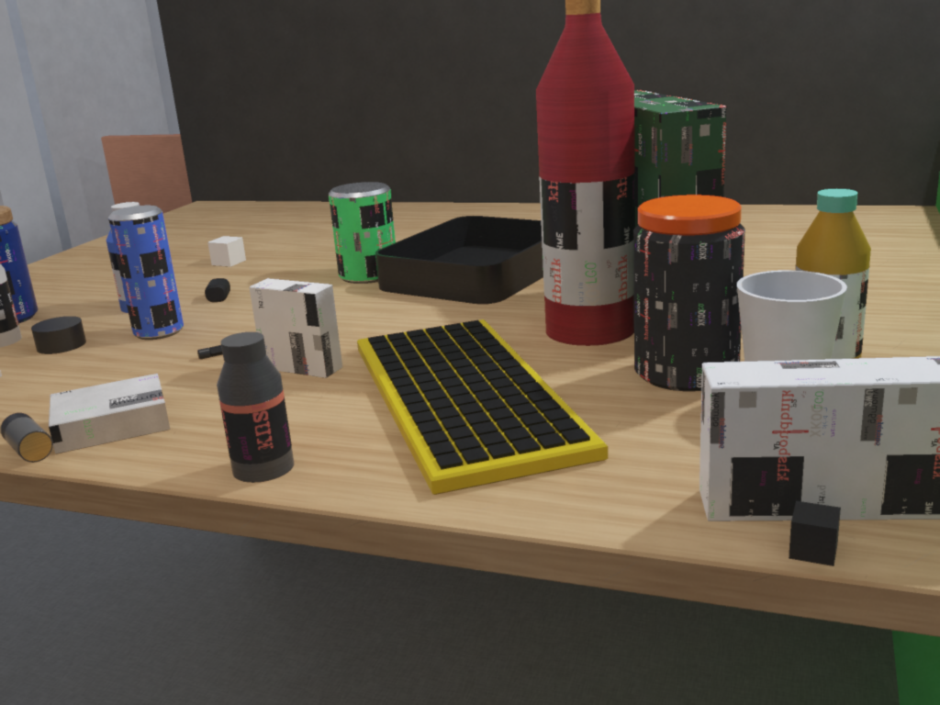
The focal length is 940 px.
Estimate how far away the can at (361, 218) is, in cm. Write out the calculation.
True span ≈ 12.0 cm
Opposite edges: (358, 182), (368, 283)
Span in the image = √((368 − 358)² + (283 − 182)²) = 101 px
Depth = focal length × true span / span in the image = 940 × 12.0 / 101 = 111.7 cm
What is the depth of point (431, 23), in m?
1.436
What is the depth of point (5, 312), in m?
0.995
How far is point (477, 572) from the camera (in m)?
1.722
